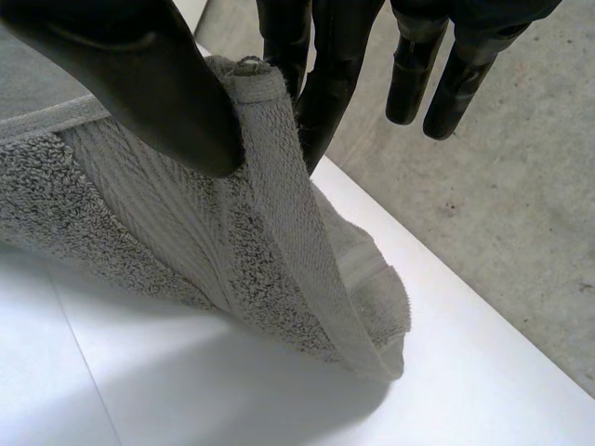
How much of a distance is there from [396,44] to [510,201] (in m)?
0.329

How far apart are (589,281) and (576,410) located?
0.166 m

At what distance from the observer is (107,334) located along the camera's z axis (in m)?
0.186

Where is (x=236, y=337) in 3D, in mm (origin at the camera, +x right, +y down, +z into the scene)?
(-36, 73, 226)

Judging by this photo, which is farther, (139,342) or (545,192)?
(545,192)

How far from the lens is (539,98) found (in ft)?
1.682

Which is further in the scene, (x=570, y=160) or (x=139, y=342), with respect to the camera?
(x=570, y=160)

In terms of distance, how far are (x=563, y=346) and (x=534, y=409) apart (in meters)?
0.188

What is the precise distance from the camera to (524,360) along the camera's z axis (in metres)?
0.458

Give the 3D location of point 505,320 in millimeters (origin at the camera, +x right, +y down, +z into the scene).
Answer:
(314, 149, 541)

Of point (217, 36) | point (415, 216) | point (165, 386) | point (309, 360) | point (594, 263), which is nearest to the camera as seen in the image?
point (165, 386)

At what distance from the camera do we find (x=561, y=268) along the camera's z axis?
503 millimetres

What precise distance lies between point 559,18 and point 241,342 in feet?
1.950

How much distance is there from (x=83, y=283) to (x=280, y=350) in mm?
122

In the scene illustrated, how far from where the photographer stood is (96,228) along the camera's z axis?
16.3 cm

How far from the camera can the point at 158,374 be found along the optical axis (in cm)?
18.4

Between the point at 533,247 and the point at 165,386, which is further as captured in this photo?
the point at 533,247

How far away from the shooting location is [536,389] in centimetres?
41.1

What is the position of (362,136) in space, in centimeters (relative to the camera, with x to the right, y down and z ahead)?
(12.6, -15.6, 68.2)

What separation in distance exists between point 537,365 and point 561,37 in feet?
1.452

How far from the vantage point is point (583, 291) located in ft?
1.608

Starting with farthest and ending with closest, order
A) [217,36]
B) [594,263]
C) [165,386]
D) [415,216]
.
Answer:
[217,36]
[415,216]
[594,263]
[165,386]

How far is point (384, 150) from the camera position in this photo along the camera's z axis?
2.153 feet
